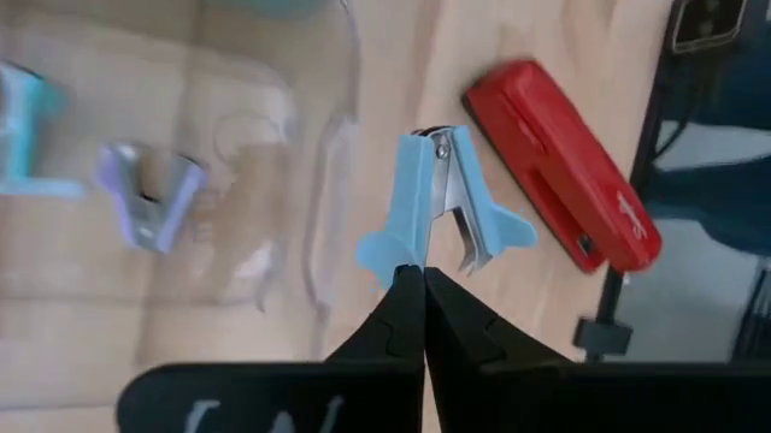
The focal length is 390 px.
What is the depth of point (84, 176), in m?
0.20
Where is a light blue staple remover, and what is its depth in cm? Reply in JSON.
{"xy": [440, 185], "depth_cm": 12.2}
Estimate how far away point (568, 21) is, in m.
0.28
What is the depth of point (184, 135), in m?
0.21
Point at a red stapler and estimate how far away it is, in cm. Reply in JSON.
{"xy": [580, 191], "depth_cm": 23.9}
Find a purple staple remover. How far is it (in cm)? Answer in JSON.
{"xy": [151, 217], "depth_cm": 20.5}
